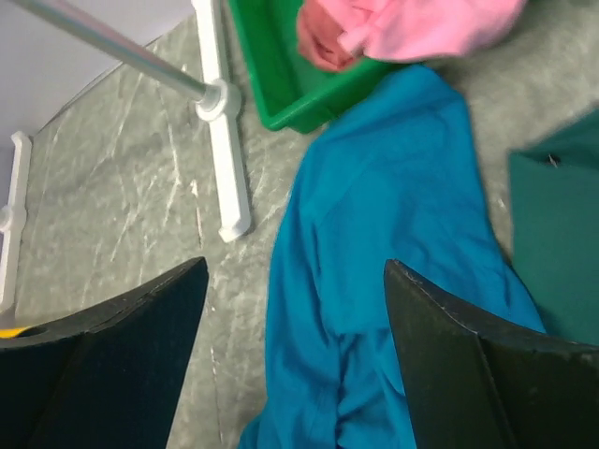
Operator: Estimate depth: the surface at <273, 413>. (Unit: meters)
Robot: 0.327 m
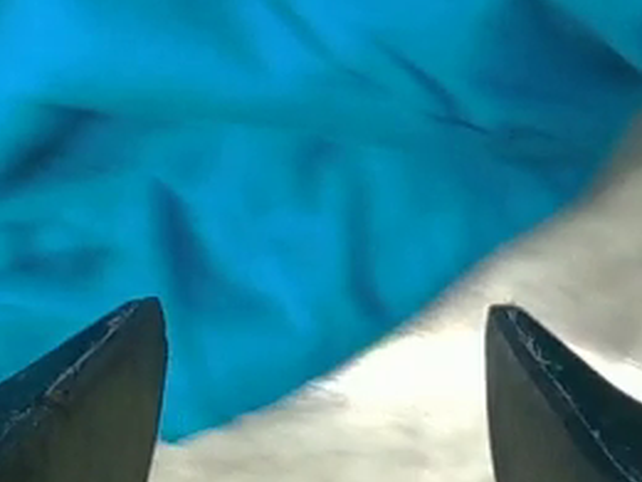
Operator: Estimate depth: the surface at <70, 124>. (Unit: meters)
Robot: 0.228 m
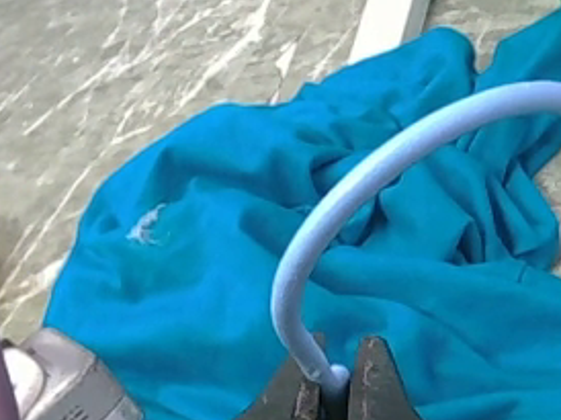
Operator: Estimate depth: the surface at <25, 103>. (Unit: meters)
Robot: 0.600 m
